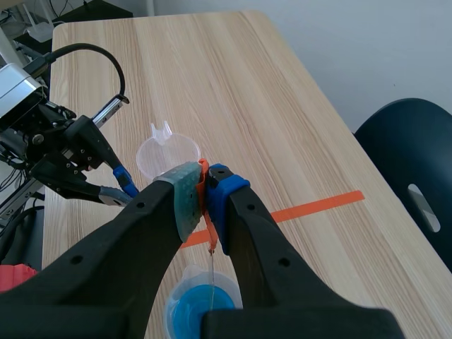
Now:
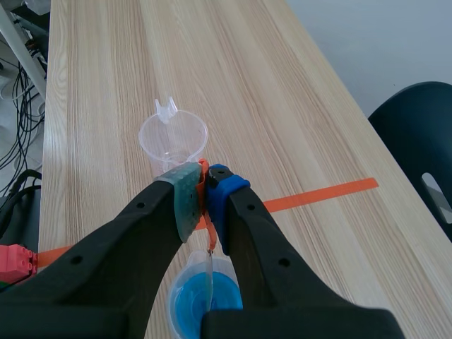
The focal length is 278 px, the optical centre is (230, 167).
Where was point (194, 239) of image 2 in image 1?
[189, 253]
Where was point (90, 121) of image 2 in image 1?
hidden
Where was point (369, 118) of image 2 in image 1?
[354, 134]
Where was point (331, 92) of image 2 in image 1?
[318, 110]
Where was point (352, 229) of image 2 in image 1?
[340, 241]
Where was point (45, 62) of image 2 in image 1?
[46, 86]
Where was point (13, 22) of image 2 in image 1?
[15, 49]
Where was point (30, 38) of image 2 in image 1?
[32, 64]
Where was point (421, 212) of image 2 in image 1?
[406, 222]
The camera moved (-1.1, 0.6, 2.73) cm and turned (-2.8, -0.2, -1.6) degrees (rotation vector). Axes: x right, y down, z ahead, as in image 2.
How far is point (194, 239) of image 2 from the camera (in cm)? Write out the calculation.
Same point in image 1: (189, 253)
Lens distortion: small
With the camera's turn undone = (189, 253) rotated by (2.8, 0.2, 1.6) degrees = (188, 237)
Disparity in x = 188 − 194 = -6 px, too small to triangulate
Depth by eye ≈ 39.7 cm
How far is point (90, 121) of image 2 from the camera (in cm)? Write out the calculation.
Same point in image 1: hidden, so can't triangulate
Depth by eye ≈ 48.5 cm
